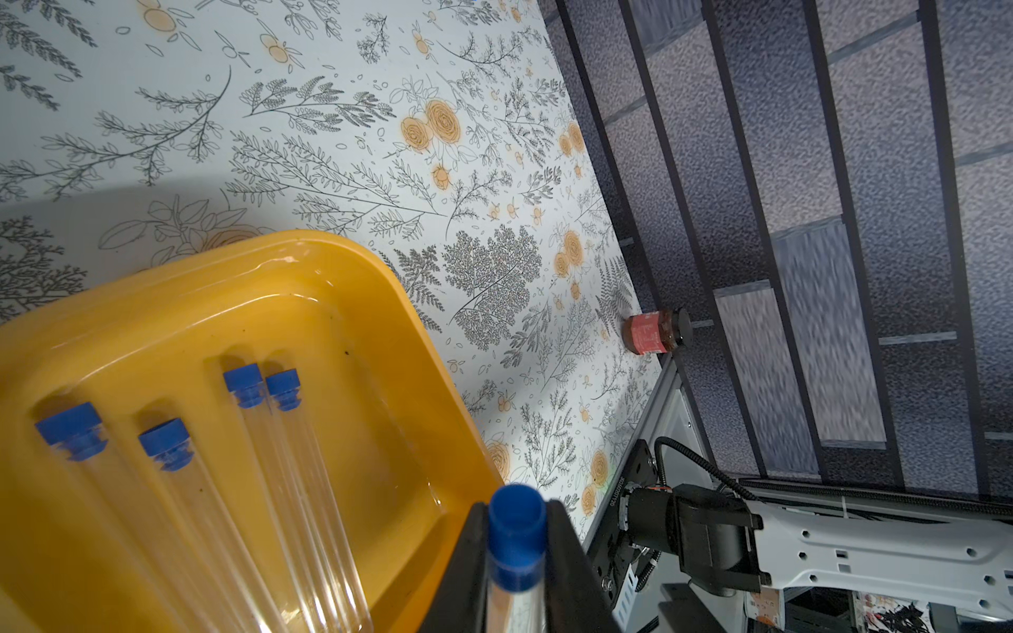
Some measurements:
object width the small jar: 2.1 in
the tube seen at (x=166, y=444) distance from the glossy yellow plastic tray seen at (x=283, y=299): 3.4 in
